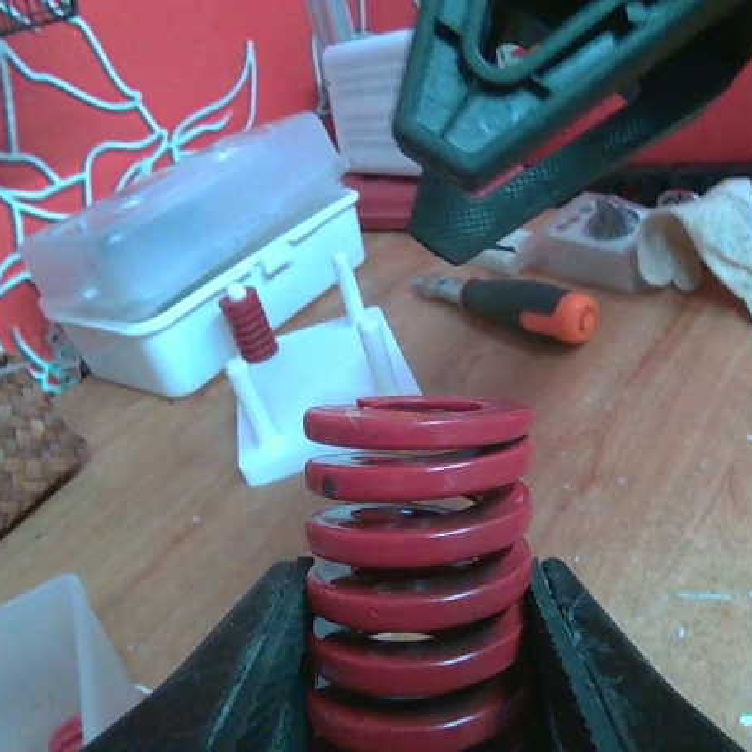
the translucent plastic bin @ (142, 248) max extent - 27.9 cm
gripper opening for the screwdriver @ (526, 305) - 3.1 cm
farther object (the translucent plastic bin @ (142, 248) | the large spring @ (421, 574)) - the translucent plastic bin
